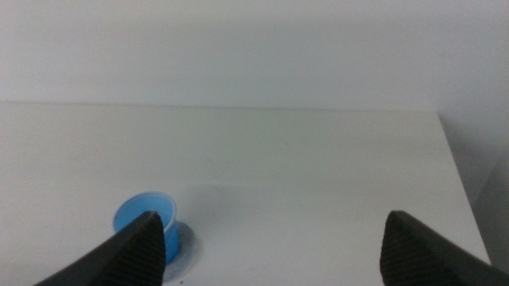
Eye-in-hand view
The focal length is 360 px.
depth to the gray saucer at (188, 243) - 46.6 cm
